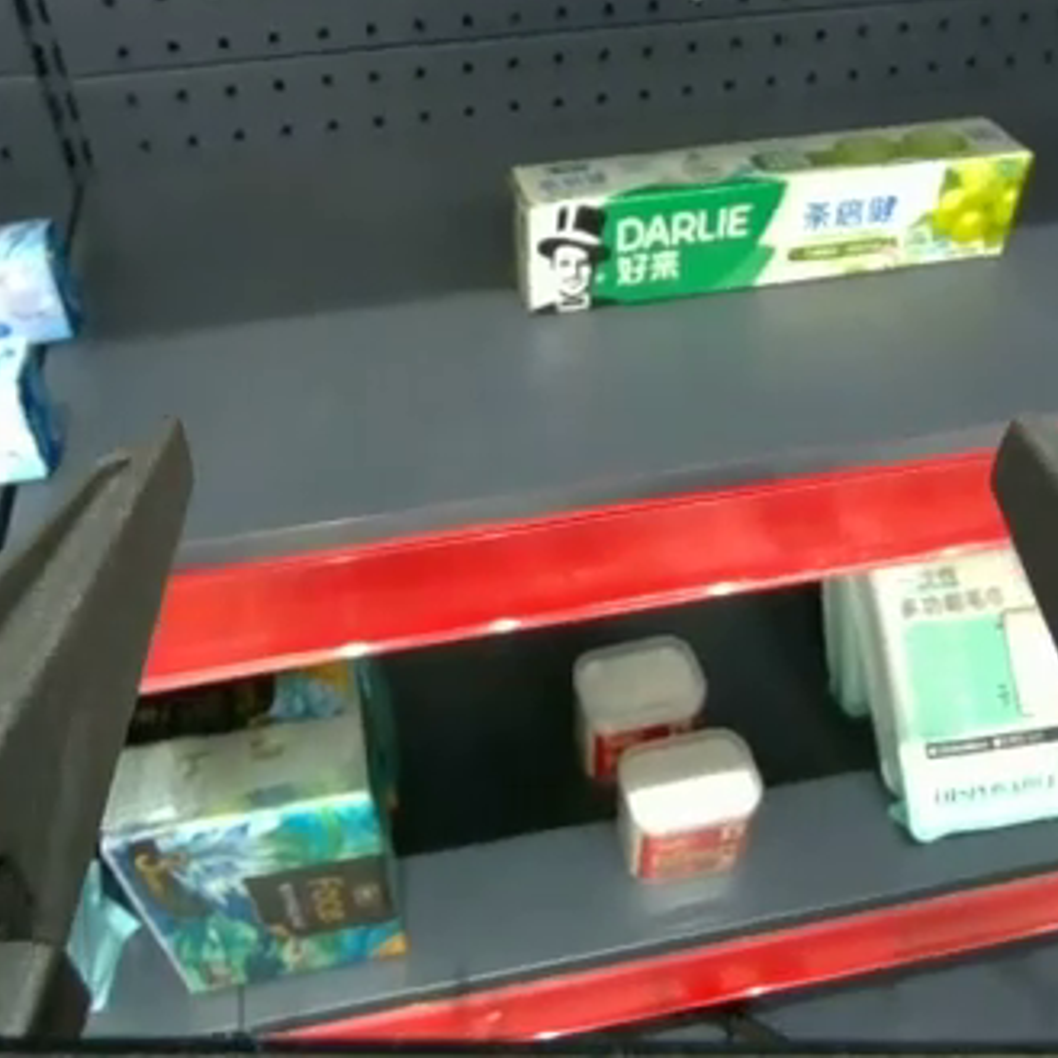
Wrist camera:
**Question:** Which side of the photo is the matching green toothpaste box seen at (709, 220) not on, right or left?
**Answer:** left

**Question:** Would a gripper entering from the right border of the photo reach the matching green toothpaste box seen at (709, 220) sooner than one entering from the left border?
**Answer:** yes

